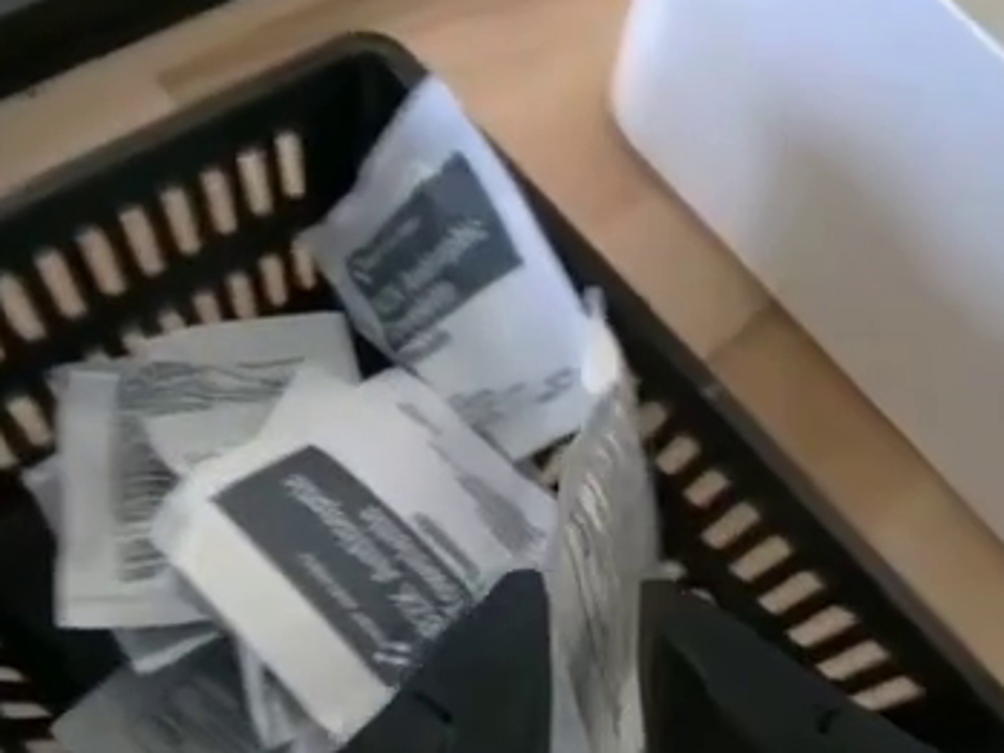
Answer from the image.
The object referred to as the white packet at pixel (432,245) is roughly 5.5 centimeters long.
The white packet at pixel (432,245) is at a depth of 15.1 centimeters.
